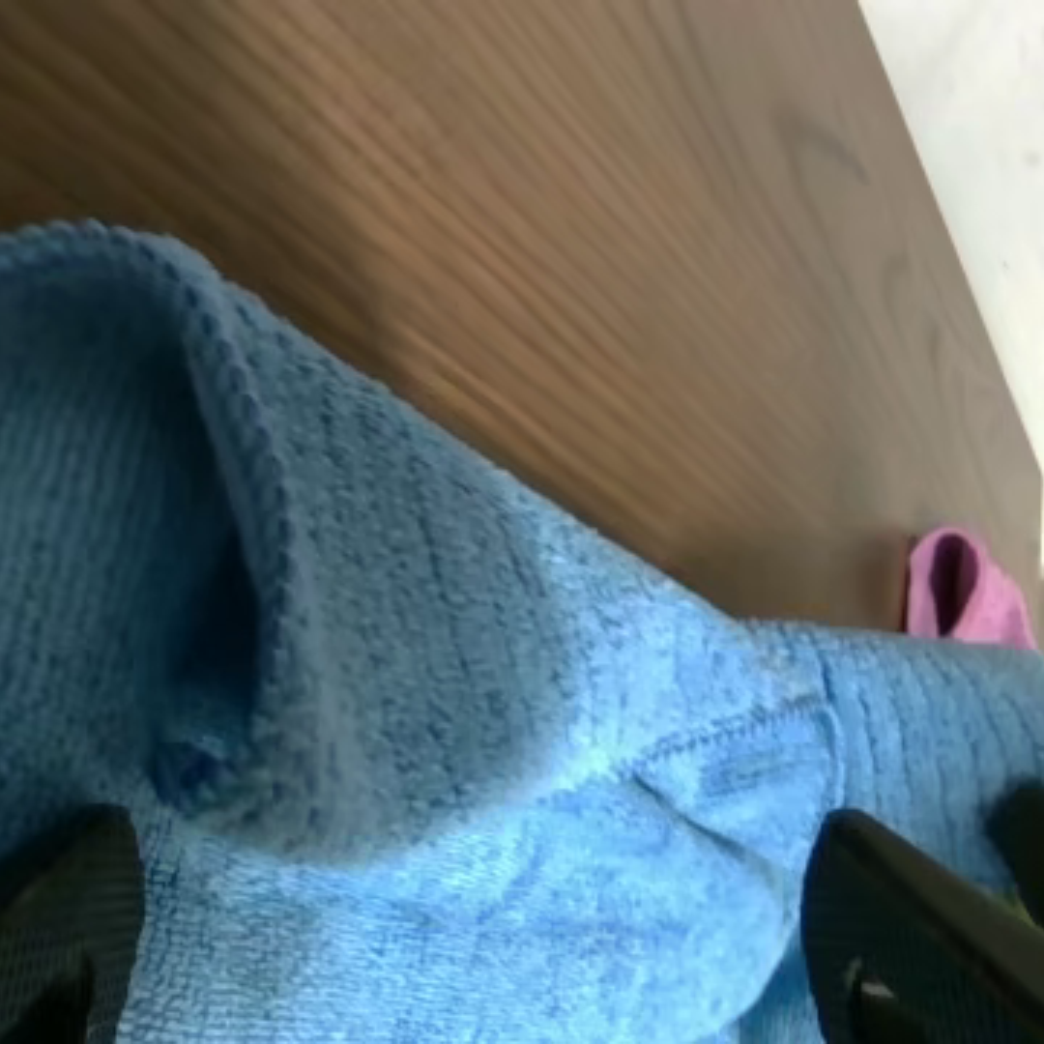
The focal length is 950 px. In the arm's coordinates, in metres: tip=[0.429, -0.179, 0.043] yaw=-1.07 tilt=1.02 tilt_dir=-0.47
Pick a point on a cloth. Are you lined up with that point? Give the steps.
Cloth: at (158, 584)
Spot straight below the gripper: (140, 781)
Gap right in the image ≈ -0.012 m
Gap up in the image ≈ 0.027 m
Image right, in the arm's axes = (cos(yaw), sin(yaw)) = (cos(-1.07), sin(-1.07)) = (0.480, -0.877)
Image up, in the arm's axes = (-sin(yaw), cos(yaw)) = (0.877, 0.480)
Move = gap right × image right + gap up × image up = -0.012 × (0.480, -0.877) + 0.027 × (0.877, 0.480) = (0.018, 0.023) m
New position = tip + move = (0.429, -0.179) + (0.018, 0.023) = (0.447, -0.156) m
Length of the move = √(0.018² + 0.023²) = 0.029 m
Lined up (within 0.02 m)? 0.029 ≥ 0.02, so no
